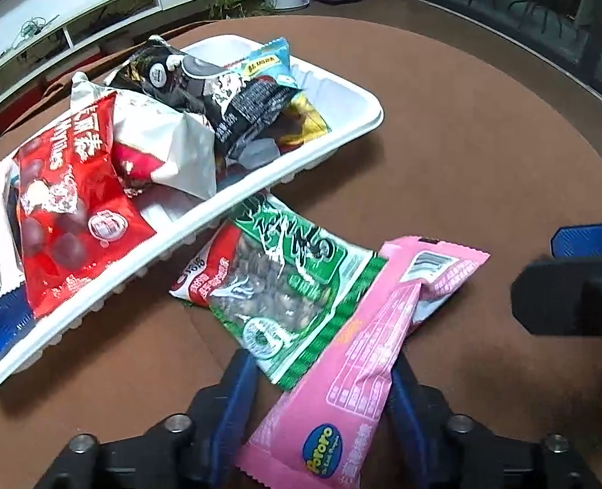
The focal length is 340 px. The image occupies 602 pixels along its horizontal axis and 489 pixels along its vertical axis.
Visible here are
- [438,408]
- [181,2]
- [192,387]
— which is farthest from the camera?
[181,2]

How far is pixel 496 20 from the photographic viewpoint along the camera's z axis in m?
1.750

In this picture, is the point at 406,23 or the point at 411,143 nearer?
the point at 411,143

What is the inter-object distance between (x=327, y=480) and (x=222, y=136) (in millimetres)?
161

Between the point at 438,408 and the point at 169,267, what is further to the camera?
the point at 169,267

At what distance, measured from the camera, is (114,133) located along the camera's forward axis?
17.5cm

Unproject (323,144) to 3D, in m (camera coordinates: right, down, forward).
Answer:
(0.011, -0.050, 0.164)

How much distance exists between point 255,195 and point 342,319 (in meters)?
0.070

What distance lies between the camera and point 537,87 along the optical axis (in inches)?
52.79

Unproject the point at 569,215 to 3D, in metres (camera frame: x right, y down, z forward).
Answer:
(0.174, -0.024, 0.170)

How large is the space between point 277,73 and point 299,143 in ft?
0.155

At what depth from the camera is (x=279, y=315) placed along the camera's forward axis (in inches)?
5.25

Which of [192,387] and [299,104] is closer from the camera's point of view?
[192,387]

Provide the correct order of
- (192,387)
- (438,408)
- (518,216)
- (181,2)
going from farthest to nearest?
(181,2) → (518,216) → (192,387) → (438,408)

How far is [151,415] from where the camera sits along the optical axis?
0.118 m

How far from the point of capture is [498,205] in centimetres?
17.4

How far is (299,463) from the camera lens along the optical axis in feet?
0.322

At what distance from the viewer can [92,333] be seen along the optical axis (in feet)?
0.462

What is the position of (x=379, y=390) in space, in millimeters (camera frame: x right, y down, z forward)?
(26, 49, 104)

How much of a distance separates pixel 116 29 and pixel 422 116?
2138mm

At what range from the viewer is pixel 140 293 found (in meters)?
0.153

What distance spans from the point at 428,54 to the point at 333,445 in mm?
358

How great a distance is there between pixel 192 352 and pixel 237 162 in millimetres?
102
